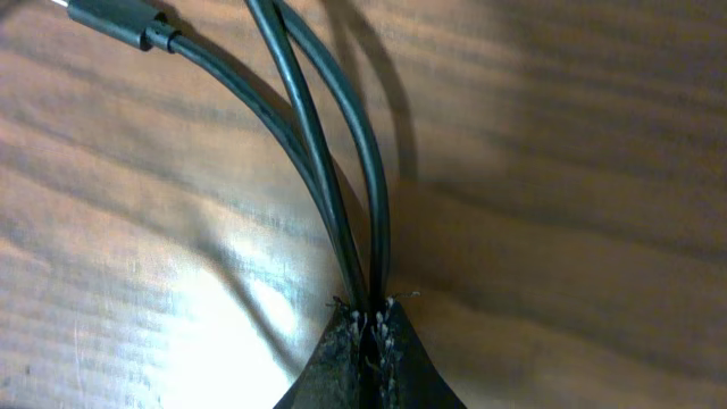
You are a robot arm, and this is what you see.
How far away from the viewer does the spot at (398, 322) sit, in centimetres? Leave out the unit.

8.1

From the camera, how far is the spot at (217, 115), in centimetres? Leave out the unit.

10.1

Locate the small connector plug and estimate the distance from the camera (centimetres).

(114, 17), 9.7 centimeters

